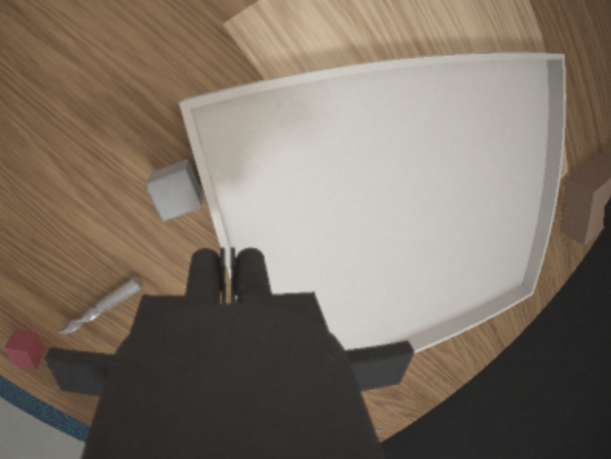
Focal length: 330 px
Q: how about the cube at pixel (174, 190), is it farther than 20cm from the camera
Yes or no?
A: no
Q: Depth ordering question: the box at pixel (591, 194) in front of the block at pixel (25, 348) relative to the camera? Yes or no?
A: no
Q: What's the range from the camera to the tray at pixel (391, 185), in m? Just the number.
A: 0.206
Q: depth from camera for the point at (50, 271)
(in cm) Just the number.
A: 17.4
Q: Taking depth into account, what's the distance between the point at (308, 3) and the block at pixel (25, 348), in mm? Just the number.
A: 308
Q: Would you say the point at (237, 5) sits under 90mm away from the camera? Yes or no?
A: no
